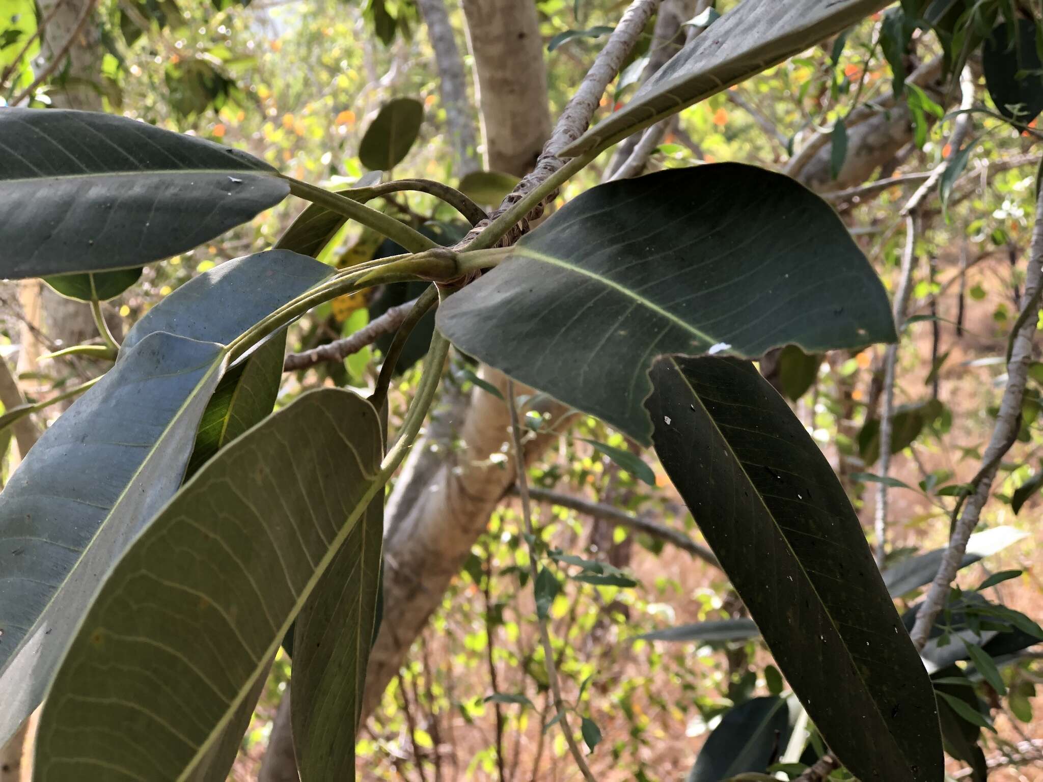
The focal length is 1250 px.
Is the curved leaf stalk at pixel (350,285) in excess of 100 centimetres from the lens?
No
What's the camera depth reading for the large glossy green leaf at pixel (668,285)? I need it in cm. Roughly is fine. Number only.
40
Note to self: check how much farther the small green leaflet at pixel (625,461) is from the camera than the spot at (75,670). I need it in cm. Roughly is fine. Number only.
36
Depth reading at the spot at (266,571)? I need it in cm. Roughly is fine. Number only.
38
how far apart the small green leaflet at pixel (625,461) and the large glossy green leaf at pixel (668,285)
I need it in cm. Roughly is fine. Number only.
31
